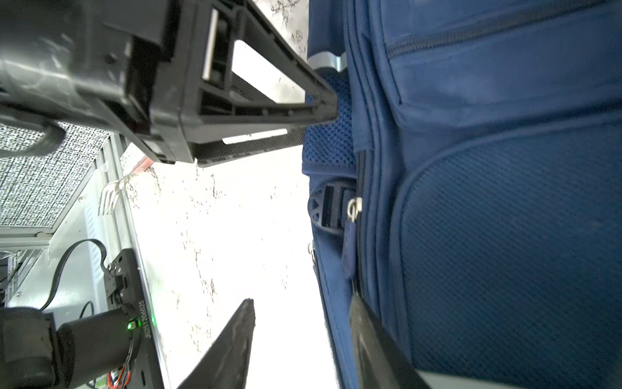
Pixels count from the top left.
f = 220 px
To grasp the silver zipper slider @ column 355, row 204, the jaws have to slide right.
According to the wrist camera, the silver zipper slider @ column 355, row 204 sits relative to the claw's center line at two centimetres up.
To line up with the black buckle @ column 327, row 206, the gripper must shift right.
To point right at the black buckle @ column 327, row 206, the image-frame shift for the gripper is up.
